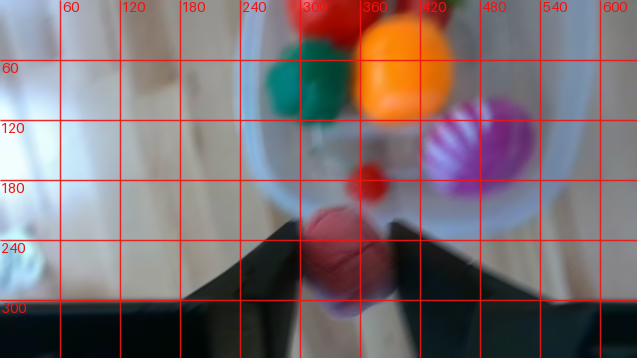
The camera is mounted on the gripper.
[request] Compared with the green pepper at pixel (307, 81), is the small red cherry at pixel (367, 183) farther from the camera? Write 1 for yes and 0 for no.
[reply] 1
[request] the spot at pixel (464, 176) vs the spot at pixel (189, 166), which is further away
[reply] spot at pixel (189, 166)
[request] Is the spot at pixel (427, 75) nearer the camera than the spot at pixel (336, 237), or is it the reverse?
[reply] spot at pixel (336, 237)
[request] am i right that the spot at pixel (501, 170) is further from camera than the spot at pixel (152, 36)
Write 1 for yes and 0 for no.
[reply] 0
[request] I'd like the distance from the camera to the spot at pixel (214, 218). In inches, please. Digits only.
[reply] 9.1
